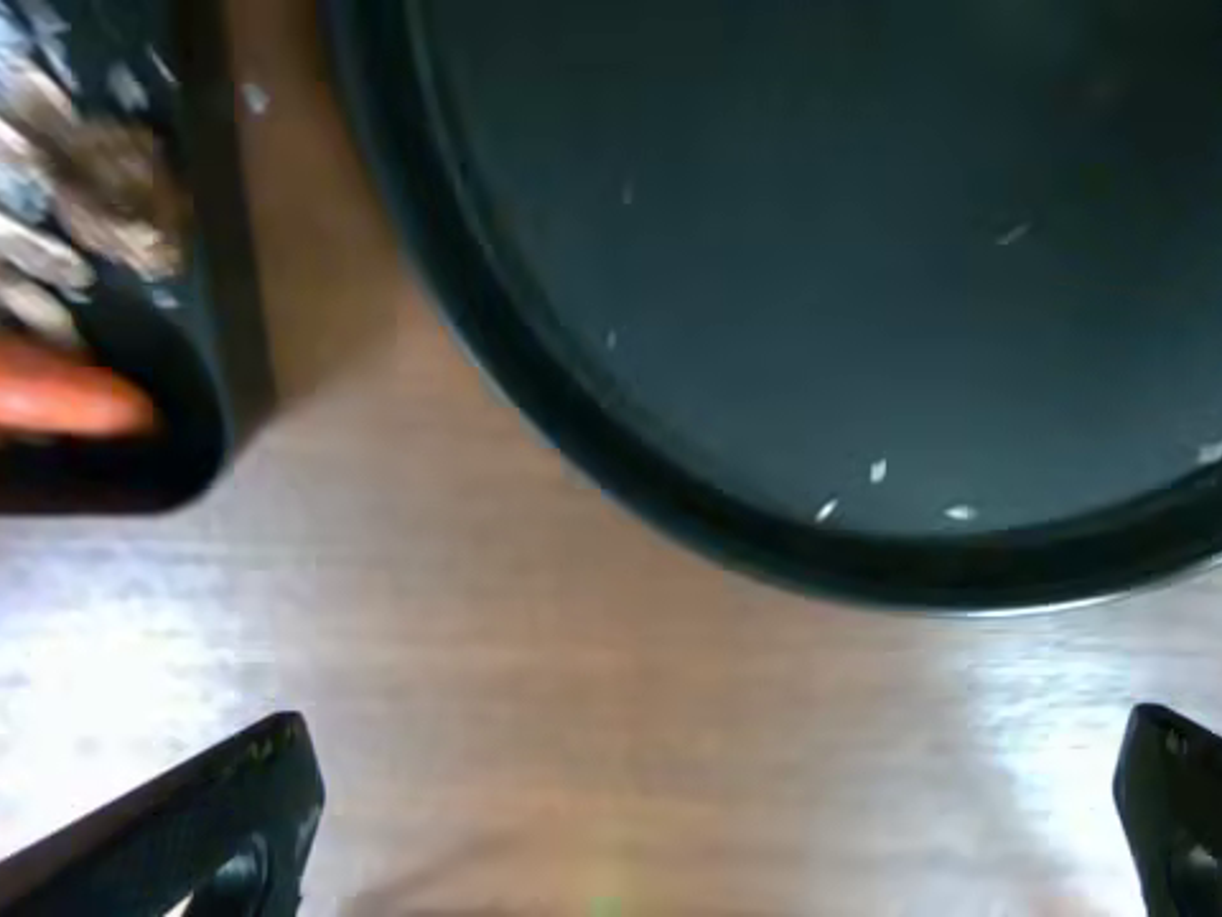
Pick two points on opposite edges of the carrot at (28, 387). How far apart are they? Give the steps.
Real span ≈ 2.4 cm
Endpoints: (19, 432), (37, 345)
Span in the image = √((37 - 19)² + (432 - 345)²) = 89 px
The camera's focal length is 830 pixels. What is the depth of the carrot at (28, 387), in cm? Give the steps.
Distance = focal length × real span / span in the image = 830 × 2.4 / 89 = 22.4 cm
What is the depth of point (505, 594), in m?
0.268
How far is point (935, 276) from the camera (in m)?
0.243
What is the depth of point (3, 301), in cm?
22.2
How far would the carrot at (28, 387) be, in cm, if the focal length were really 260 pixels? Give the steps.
Distance = focal length × real span / span in the image = 260 × 2.4 / 89 = 7.0 cm
